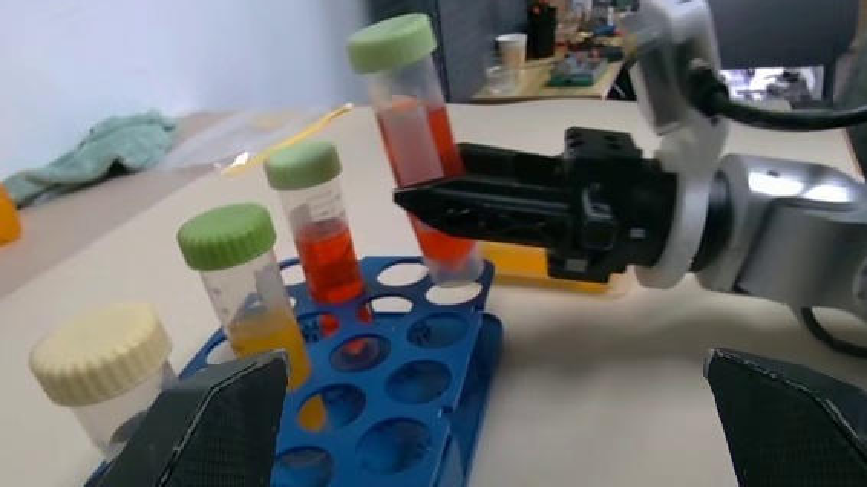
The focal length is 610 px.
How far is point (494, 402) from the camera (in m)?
0.298
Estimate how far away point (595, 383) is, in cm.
29.7
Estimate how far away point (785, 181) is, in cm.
25.2
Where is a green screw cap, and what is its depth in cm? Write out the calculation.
Location: (310, 163)
Endpoints: (267, 177), (338, 153)
Apparent size = sqrt((338 - 267)^2 + (177 - 153)^2) = 75 px
Actual size ≈ 3.4 cm
Distance = focal length * actual size / apparent size = 610 * 3.4 / 75 = 27.7 cm
